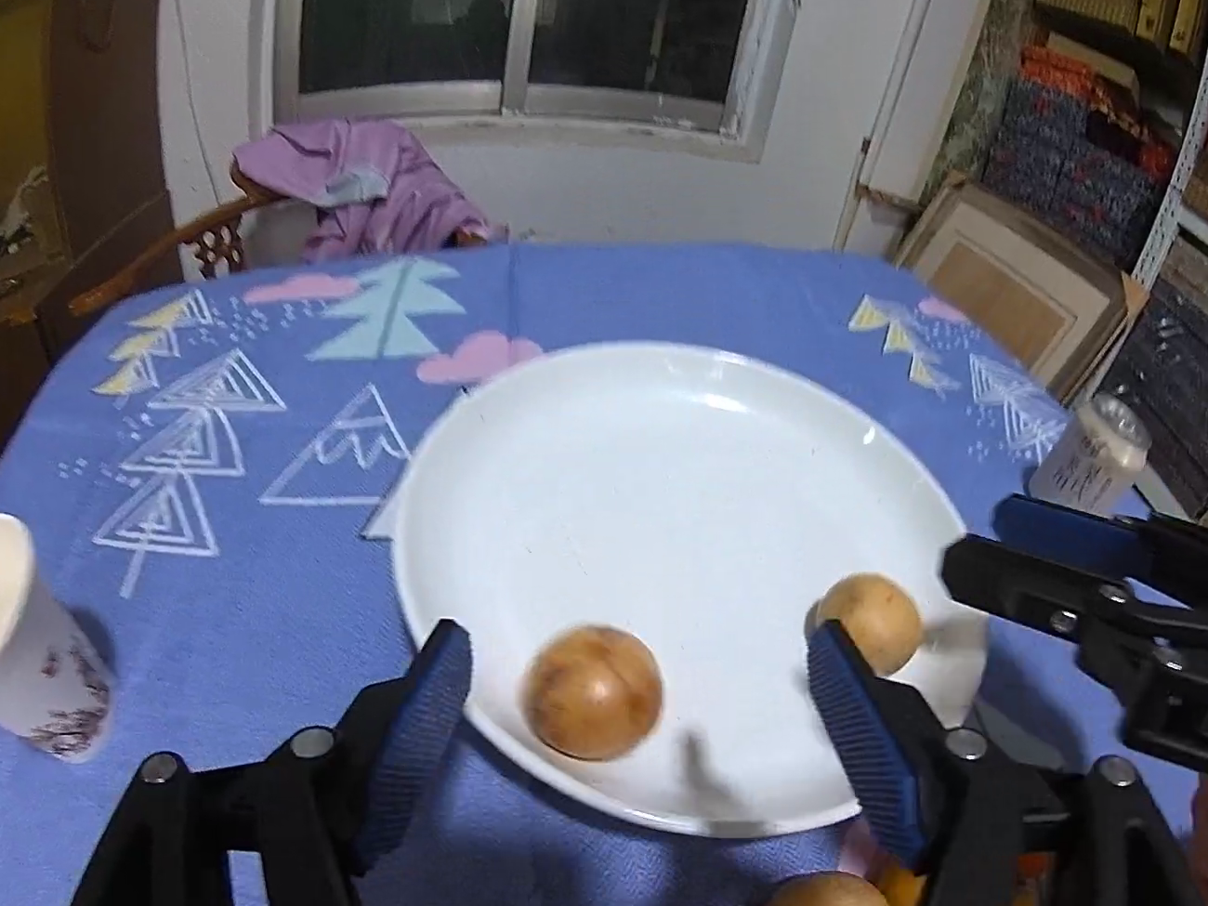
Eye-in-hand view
A grasp on the brownish fruit at (592,692) requires a jaw opening of about 4 centimeters.
Of the two, the brownish fruit at (592,692) and the big white plate, the one nearest the camera is the brownish fruit.
